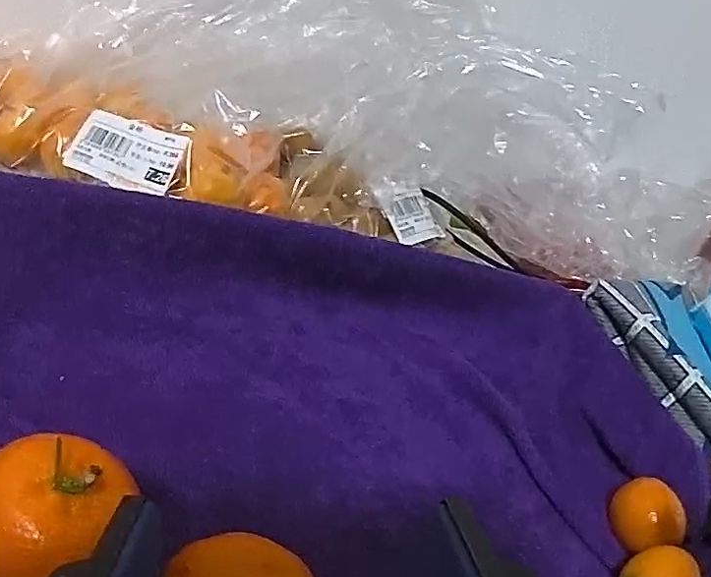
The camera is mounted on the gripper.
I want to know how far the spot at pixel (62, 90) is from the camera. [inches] 11
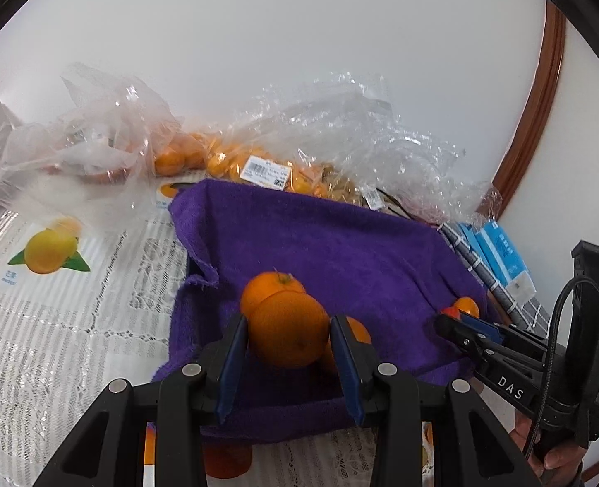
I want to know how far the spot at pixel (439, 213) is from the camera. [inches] 16
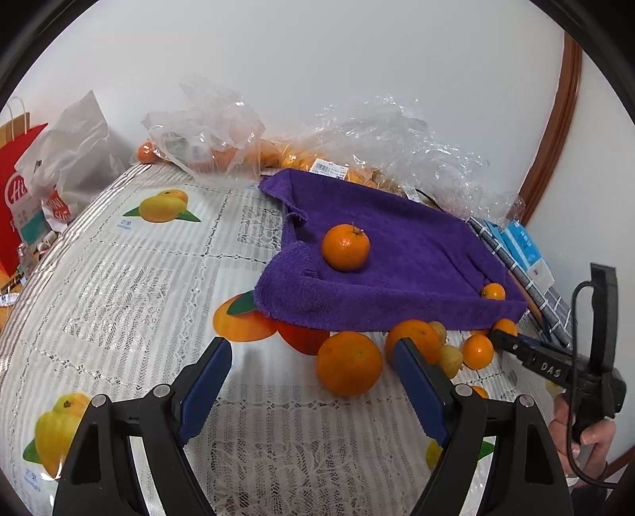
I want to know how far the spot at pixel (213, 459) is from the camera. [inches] 4
